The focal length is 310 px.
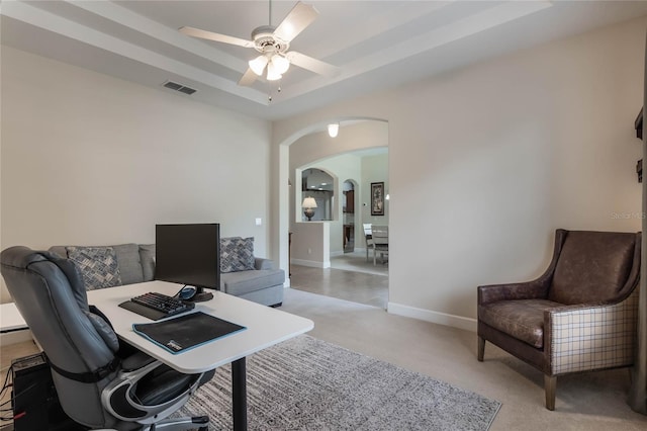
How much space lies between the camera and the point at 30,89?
3.05 m

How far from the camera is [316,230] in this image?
739 centimetres

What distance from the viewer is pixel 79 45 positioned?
9.50 ft

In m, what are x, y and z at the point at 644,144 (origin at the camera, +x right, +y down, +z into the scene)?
(2.11, -0.47, 2.05)

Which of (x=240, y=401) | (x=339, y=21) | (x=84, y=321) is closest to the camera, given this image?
(x=84, y=321)

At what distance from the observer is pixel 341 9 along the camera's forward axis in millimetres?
2818

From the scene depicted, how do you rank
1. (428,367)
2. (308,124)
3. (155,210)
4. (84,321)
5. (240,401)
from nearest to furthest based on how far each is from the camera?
(84,321) < (240,401) < (428,367) < (155,210) < (308,124)

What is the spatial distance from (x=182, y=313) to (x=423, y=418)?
5.10 ft

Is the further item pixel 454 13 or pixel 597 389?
pixel 454 13

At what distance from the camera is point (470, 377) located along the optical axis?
2377 millimetres

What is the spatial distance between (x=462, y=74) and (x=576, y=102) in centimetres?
110

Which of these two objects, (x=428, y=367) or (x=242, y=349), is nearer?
(x=242, y=349)

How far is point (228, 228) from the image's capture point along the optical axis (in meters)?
4.76

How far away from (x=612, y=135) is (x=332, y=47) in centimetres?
269

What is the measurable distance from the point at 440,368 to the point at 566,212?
1.80 m

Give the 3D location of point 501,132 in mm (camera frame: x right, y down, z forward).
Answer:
(1793, -838, 3141)

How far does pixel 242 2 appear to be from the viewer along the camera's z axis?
2.67 m

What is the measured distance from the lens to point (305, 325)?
58.1 inches

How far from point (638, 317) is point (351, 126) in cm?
538

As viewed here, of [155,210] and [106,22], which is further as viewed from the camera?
[155,210]

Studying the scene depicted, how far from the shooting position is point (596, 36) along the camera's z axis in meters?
2.70

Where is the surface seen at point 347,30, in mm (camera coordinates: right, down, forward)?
(240, -1865, 3160)

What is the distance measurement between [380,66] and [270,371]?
3129 mm
